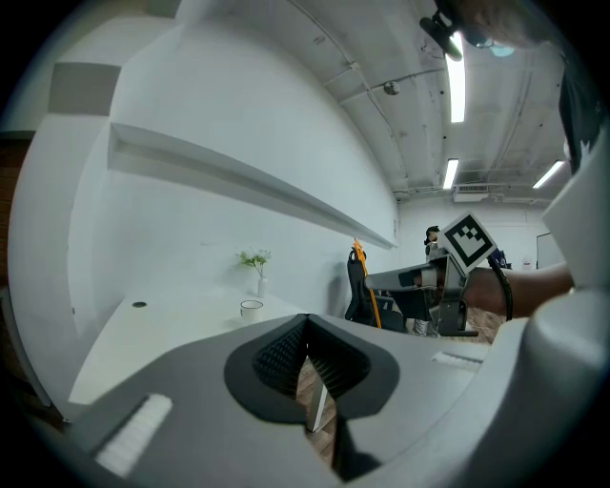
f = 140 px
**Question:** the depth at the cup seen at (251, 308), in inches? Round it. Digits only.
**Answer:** 17

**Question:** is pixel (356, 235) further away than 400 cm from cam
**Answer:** No

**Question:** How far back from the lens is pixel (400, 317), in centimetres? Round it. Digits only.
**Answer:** 127

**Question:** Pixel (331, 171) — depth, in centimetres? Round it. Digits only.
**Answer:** 126

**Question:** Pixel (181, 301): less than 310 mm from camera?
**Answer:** No

